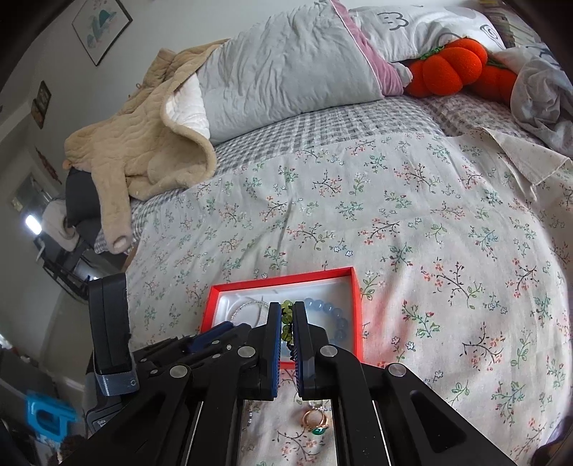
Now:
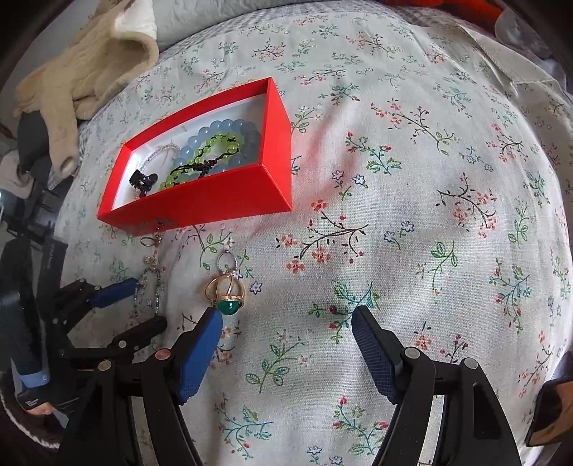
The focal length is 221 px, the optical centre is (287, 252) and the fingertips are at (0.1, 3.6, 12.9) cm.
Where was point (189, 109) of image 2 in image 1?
[280, 278]
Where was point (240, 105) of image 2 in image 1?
[326, 285]
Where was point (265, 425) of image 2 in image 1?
out of view
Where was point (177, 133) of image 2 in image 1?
[268, 292]
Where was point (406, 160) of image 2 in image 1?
[443, 323]
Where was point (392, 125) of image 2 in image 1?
[435, 288]
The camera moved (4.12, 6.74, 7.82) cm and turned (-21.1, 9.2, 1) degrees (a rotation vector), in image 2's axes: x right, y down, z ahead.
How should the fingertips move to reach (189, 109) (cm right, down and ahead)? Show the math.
In image 1: (280, 278)
Lens distortion: too large to triangulate
Estimated depth ≈ 15.0 cm
Right of the camera ≈ -8.6 cm
Down from the camera ≈ -12.5 cm
Offset = (right, down, depth) - fingertips = (-8.6, -12.5, 15.0) - (0.1, 3.6, 12.9) = (-8.7, -16.1, 2.1) cm
Is that point where the fingertips would close? no
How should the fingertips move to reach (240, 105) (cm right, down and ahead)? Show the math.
In image 1: (326, 285)
Lens distortion: too large to triangulate
Estimated depth ≈ 14.5 cm
Right of the camera ≈ -3.8 cm
Down from the camera ≈ -11.7 cm
Offset = (right, down, depth) - fingertips = (-3.8, -11.7, 14.5) - (0.1, 3.6, 12.9) = (-3.9, -15.3, 1.6) cm
Is that point where the fingertips would close? no
